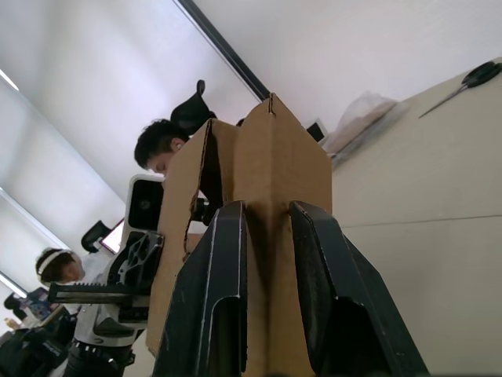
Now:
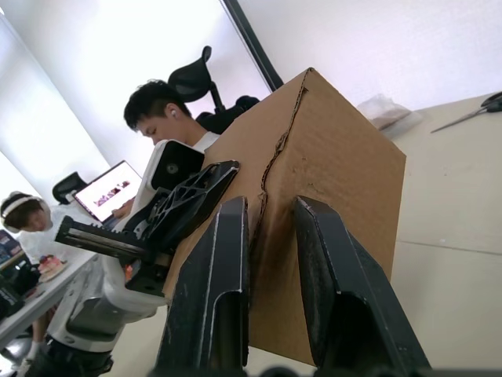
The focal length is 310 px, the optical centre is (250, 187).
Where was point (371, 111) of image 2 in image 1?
[360, 109]
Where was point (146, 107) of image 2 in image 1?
[153, 145]
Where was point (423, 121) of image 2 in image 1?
[410, 108]
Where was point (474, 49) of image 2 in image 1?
[448, 33]
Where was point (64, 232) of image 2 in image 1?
moved
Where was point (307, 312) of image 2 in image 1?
on the gripper
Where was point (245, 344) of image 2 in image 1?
on the gripper
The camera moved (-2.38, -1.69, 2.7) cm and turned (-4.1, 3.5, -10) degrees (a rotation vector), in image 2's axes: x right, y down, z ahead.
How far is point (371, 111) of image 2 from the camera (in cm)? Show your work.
Same point in image 1: (360, 109)
Lens distortion: small
Without the rotation = (360, 109) rotated by (4.1, -3.5, 10) degrees = (355, 106)
Shift in x = 355 - 371 = -16 px
Pixels from centre = 355 - 250 = 105 px
Depth = (focal length * move right - pixels from centre * move ahead) / shift = (310 * (-2.38) - 105 * 2.7) / (-16) = (-737.8 - 283.5) / (-16) = -1021.3 / (-16) = 63.8 cm
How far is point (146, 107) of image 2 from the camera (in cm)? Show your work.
Same point in image 1: (153, 145)
Lens distortion: small
Without the rotation = (153, 145) rotated by (4.1, -3.5, 10) degrees = (141, 103)
Shift in x = 141 - 146 = -5 px, too small to triangulate
Depth by eye: about 100.8 cm
